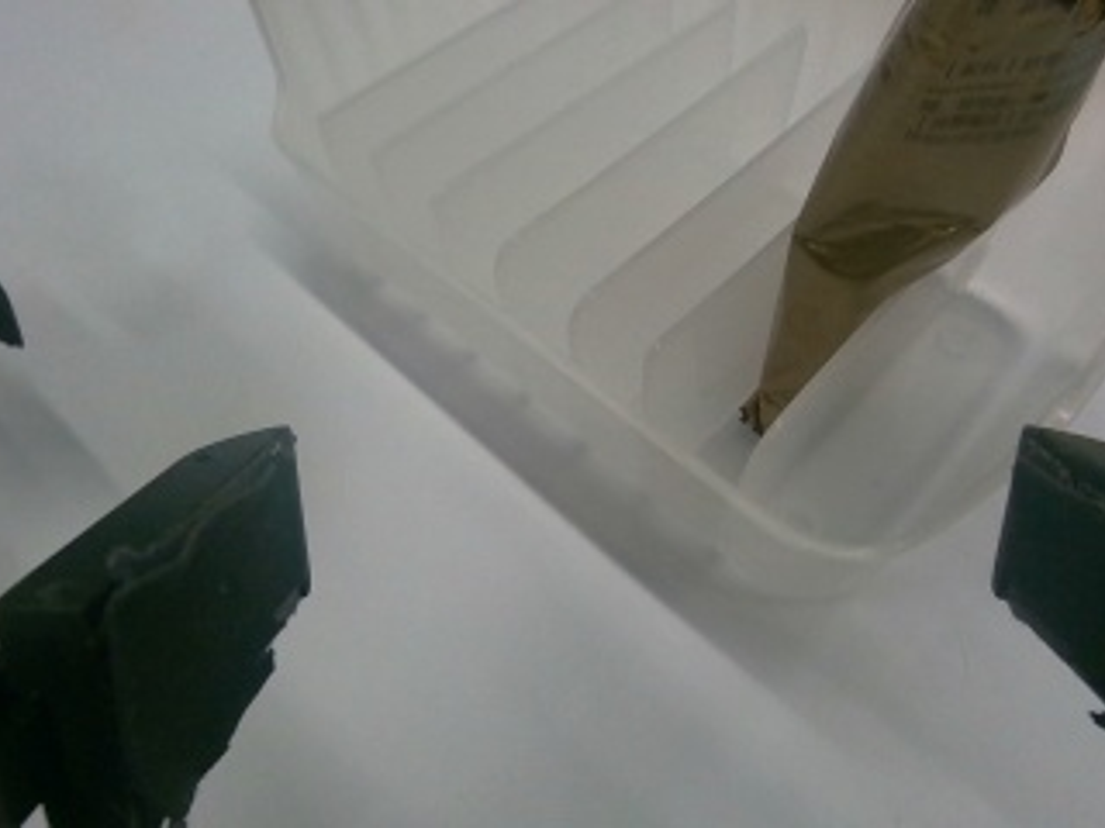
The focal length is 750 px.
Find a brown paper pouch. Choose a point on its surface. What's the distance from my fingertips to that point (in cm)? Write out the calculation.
Where the fingertips would meet: at (645, 457), depth: about 11.2 cm
Brown paper pouch: at (909, 170), depth: about 13.5 cm
Forward = object depth - fingertip depth = 13.5 - 11.2 = 2.3 cm
Right of the fingertips: about 5.0 cm
Down from the fingertips: about -5.0 cm
Total distance = sqrt(forward^2 + right^2 + down^2) = sqrt(2.3^2 + 5.0^2 + (-5.0)^2) = 7.4 cm
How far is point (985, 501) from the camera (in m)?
0.208
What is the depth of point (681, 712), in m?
0.184
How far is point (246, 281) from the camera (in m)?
0.268
